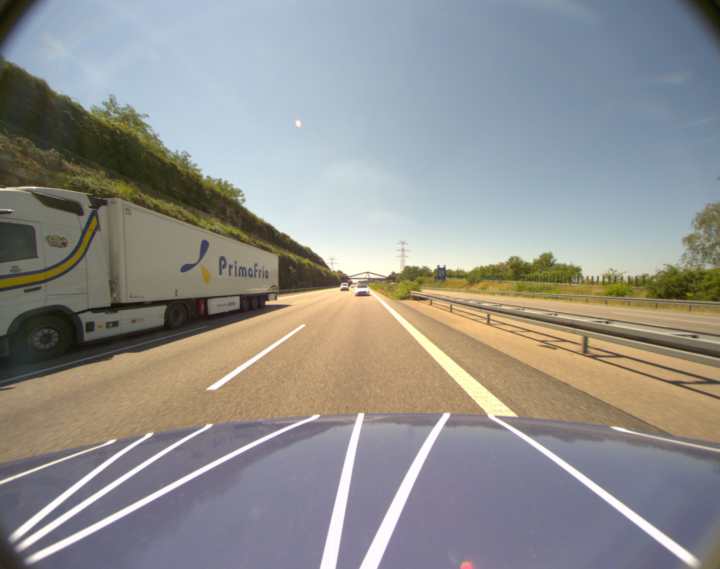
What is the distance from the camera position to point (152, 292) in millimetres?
8156

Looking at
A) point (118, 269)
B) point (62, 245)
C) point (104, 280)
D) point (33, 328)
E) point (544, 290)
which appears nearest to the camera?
point (33, 328)

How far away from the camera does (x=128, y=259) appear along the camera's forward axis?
24.1ft

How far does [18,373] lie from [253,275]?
10.9 m

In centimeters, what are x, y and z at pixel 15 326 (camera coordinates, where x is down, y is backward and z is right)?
(77, -500, -683)

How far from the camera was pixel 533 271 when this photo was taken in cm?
5622

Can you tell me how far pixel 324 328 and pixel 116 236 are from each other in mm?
6780

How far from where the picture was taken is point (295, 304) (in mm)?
21030

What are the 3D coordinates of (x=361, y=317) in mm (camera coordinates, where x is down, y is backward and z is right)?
(1462, -12245, 15)

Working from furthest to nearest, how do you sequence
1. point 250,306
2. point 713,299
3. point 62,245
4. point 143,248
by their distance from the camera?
point 713,299
point 250,306
point 143,248
point 62,245

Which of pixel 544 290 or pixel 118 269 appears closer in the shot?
pixel 118 269

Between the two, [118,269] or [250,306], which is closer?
[118,269]

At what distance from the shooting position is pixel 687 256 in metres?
27.9

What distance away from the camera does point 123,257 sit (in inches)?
287

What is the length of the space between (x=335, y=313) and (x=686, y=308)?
1090 inches

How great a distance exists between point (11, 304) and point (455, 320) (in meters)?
12.4

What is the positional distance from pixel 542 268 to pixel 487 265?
81.0 feet

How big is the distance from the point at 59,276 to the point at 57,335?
1.32 m

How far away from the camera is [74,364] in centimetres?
562

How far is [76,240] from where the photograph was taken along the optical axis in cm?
610

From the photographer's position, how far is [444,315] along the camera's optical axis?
40.4ft

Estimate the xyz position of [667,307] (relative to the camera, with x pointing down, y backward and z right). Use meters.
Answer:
(1.70, -20.75, 25.09)

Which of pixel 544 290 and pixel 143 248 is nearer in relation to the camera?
pixel 143 248
